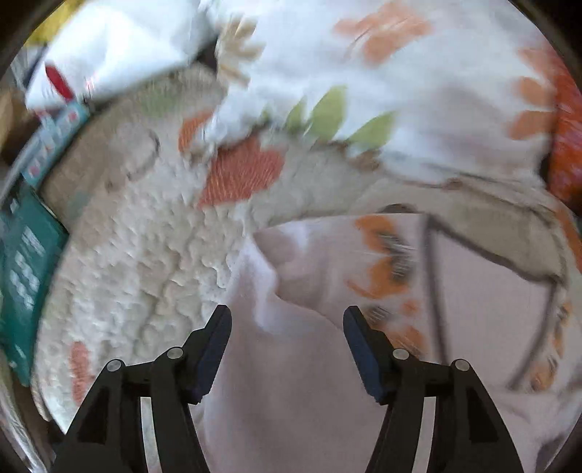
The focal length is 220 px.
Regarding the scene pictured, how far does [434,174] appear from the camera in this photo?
0.172 m

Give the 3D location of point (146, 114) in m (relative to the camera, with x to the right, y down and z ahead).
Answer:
(-0.282, -0.271, 0.319)

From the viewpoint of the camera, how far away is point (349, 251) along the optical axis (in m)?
0.168

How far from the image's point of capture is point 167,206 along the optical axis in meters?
0.216

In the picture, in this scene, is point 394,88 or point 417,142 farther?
point 417,142

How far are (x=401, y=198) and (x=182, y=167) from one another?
0.790 feet

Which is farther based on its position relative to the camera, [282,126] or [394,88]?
[282,126]

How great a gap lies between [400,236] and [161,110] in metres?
0.468

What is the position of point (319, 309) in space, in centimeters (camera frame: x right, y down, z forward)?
(2.4, 4.3, 15.7)

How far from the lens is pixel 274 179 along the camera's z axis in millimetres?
205

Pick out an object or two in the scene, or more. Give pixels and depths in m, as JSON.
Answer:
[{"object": "pink garment", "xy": [291, 381], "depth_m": 0.139}]

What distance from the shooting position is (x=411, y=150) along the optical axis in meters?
0.170

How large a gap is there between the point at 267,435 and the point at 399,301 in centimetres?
14.0

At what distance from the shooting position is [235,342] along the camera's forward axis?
0.155 metres

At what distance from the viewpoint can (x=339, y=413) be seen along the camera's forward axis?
4.83 inches

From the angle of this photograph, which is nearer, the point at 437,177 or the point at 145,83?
the point at 437,177

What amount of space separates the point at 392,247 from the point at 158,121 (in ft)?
1.369

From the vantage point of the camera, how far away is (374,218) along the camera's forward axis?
0.171 meters
